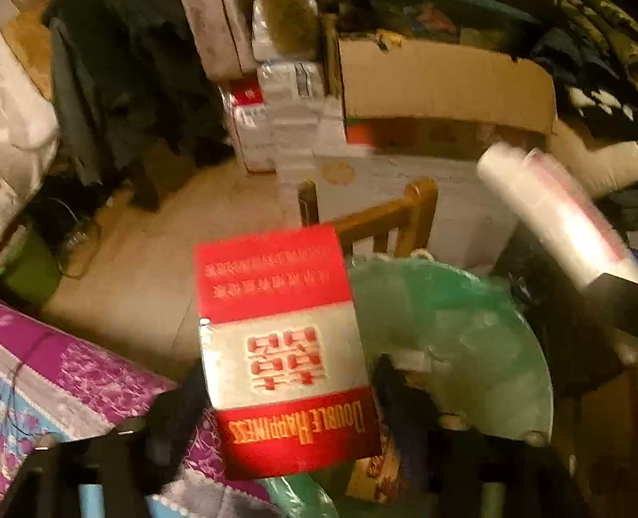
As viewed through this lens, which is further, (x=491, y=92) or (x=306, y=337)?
(x=491, y=92)

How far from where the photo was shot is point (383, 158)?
0.581m

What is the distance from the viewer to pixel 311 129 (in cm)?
84.6

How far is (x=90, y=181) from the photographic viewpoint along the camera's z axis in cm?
83.2

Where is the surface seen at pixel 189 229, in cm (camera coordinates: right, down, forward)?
(-50.1, -12.3, 113.5)

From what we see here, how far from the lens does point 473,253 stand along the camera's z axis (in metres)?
0.751

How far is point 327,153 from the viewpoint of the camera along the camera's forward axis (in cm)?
59.1

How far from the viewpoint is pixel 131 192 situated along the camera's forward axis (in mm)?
1348

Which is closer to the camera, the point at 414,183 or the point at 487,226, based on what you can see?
the point at 414,183

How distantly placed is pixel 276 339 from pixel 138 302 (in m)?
1.032

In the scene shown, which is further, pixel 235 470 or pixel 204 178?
pixel 204 178

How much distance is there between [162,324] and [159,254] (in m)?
0.319

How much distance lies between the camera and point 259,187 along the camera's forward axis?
126.1 cm

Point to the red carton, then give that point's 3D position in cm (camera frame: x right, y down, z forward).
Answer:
(281, 348), at (-1.3, 3.0, 10.1)

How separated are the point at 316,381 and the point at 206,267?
2.28 inches

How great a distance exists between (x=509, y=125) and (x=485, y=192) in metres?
0.204

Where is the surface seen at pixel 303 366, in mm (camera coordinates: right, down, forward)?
(-5, 36, 100)

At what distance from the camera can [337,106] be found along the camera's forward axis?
2.389ft
